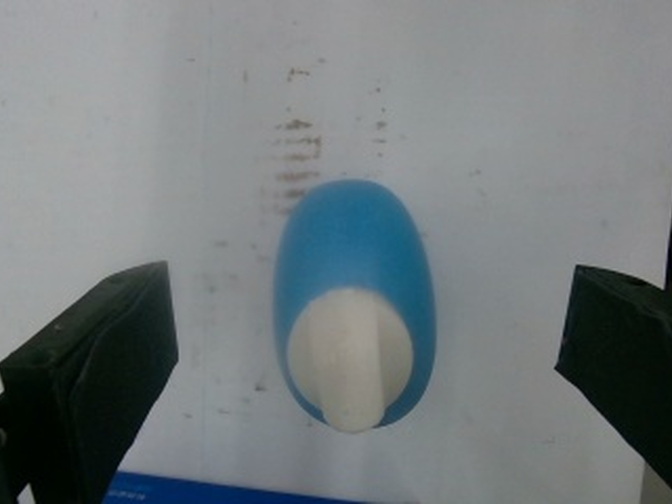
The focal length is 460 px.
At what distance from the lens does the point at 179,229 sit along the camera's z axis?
311mm

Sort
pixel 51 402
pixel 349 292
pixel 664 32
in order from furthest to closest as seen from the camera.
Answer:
pixel 664 32 > pixel 349 292 > pixel 51 402

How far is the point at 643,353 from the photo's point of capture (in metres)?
0.08

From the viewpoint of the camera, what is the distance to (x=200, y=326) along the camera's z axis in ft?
1.03

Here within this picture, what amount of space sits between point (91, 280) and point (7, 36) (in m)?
0.18

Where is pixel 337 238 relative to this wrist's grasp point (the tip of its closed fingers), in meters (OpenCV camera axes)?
(-0.006, -0.012, 0.023)

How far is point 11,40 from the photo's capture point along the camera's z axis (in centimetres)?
30.9

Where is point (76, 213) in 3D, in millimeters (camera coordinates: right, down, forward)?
(-184, -27, 316)

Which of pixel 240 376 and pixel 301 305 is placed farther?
pixel 240 376

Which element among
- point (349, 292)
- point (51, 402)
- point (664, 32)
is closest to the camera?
point (51, 402)

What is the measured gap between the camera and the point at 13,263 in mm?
322

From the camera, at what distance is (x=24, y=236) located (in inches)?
12.58

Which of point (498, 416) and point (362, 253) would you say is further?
point (498, 416)

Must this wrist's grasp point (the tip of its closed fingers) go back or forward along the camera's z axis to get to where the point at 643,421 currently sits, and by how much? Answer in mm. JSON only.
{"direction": "back", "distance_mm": 37}

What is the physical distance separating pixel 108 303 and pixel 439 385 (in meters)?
0.27

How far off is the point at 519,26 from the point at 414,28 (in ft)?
0.21

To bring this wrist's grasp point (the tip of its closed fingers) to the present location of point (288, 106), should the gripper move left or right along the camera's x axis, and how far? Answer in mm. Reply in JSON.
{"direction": "left", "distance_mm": 37}

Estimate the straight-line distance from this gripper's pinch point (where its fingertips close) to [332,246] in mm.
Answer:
24

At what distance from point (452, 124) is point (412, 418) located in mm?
197

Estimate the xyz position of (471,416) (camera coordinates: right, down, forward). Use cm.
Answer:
(9.0, 11.1, 30.8)

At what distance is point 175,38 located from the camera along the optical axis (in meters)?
0.30

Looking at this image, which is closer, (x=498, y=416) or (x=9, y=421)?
(x=9, y=421)

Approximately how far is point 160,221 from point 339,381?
24.3cm

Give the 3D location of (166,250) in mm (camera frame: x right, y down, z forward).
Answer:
(-118, -1, 313)

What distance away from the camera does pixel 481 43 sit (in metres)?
0.29

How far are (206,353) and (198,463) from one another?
3.18 inches

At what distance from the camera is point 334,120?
0.981 feet
